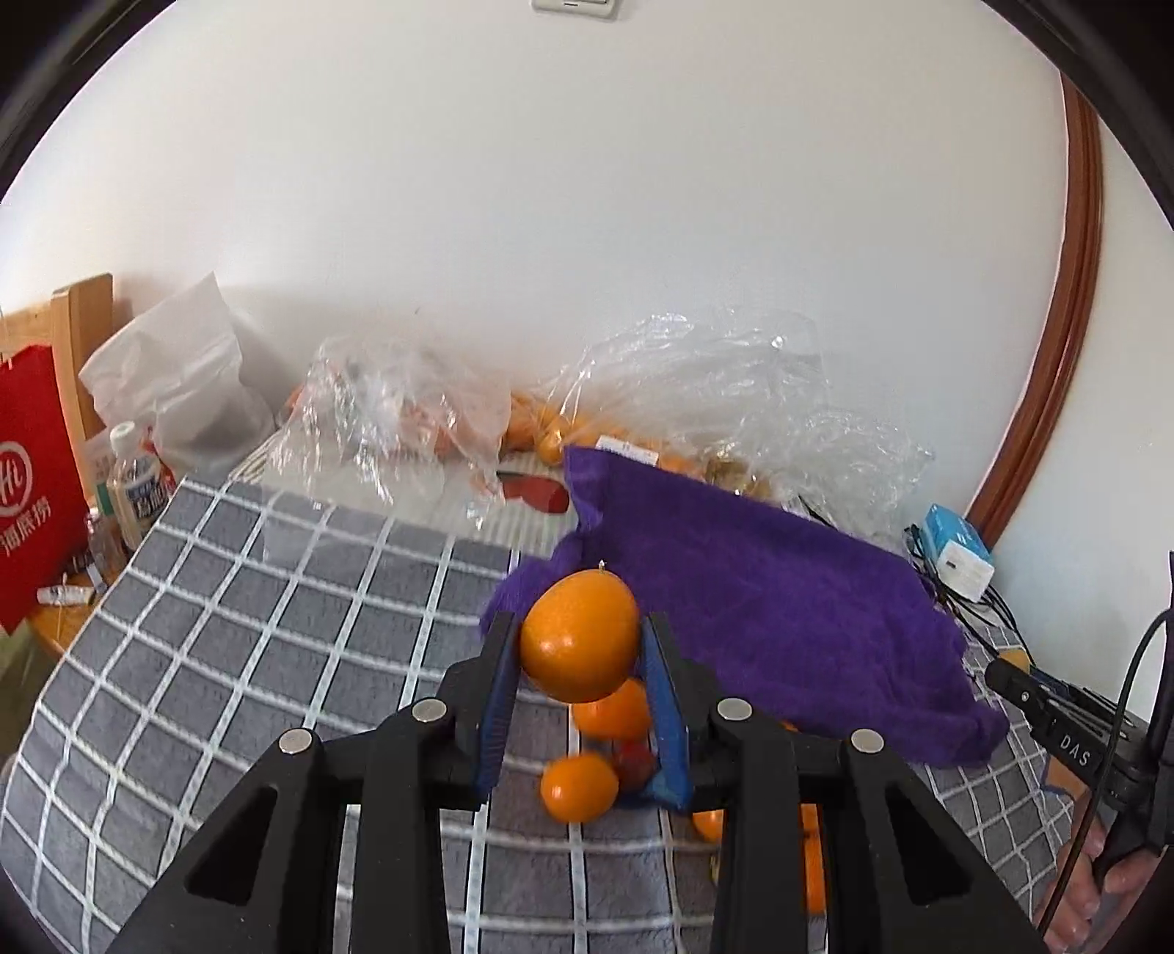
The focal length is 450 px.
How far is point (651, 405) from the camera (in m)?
0.429
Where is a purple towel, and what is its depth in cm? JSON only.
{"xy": [808, 621], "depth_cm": 30.7}
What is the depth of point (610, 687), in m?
0.107
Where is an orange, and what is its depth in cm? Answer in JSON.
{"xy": [580, 634], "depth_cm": 10.4}
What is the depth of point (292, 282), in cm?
40.1
